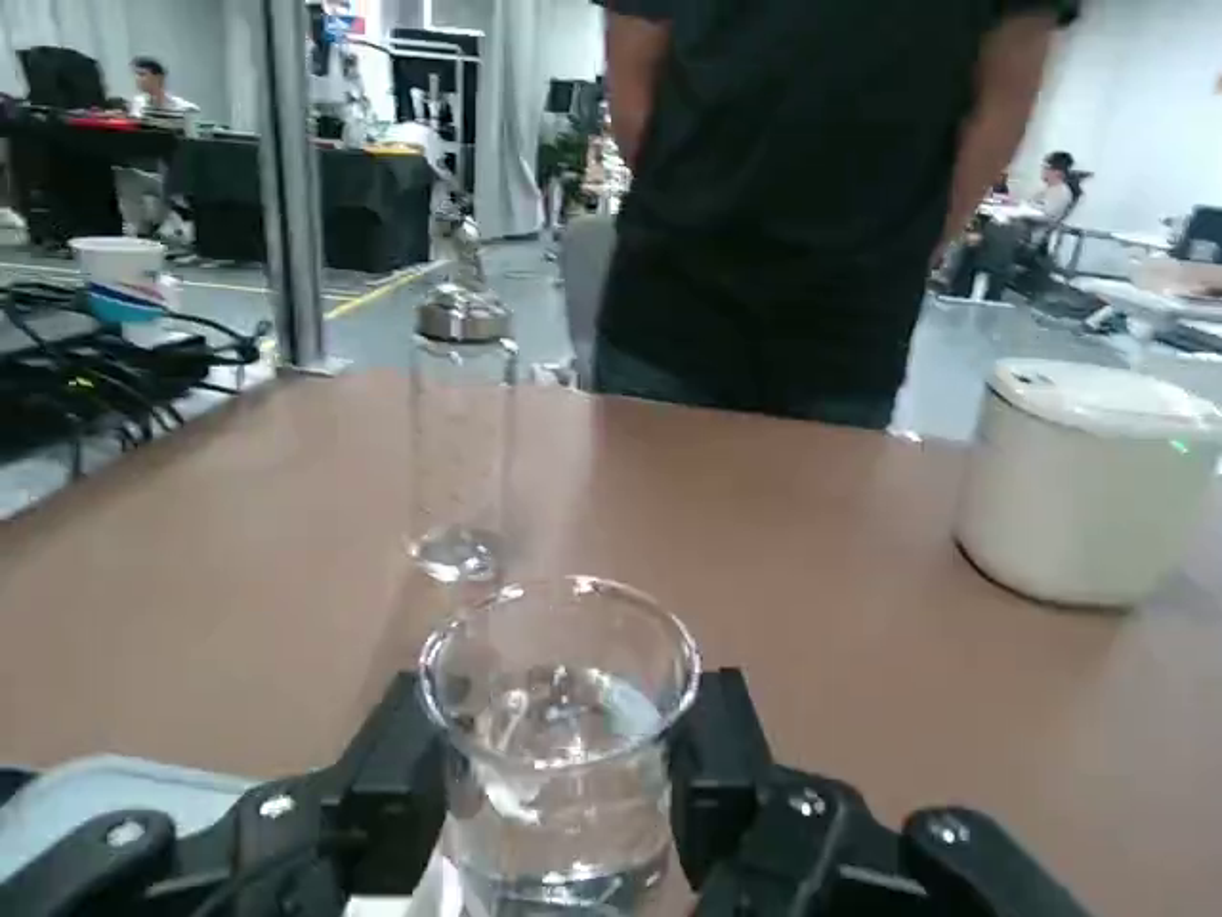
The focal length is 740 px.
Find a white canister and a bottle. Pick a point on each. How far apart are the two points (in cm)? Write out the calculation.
White canister: pixel (1093, 469), depth: about 44.6 cm
Bottle: pixel (464, 352), depth: about 40.4 cm
Difference across the image: about 37.8 cm
Depth difference = 44.6 - 40.4 = 4.2 cm
Straight-line distance = sqrt(difference across the image^2 + depth difference^2) = sqrt(37.8^2 + 4.2^2) = 38.0 cm
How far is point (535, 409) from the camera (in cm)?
74.8
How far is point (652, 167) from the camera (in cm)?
78.2
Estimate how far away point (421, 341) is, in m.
0.411
